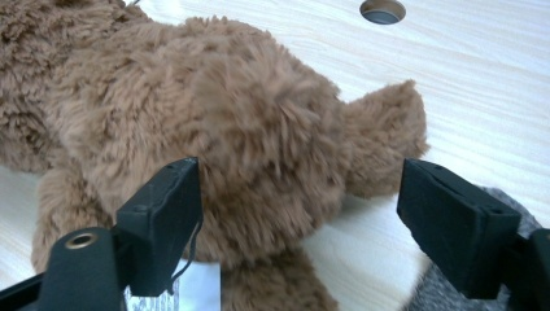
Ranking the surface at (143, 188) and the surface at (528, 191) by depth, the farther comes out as the surface at (528, 191).
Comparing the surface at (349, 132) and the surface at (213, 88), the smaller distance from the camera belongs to the surface at (213, 88).
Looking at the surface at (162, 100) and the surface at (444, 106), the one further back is the surface at (444, 106).
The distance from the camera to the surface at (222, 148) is 12 centimetres.
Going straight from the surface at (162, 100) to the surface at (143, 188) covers 7 centimetres.
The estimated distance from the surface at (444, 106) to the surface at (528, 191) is 9 centimetres.
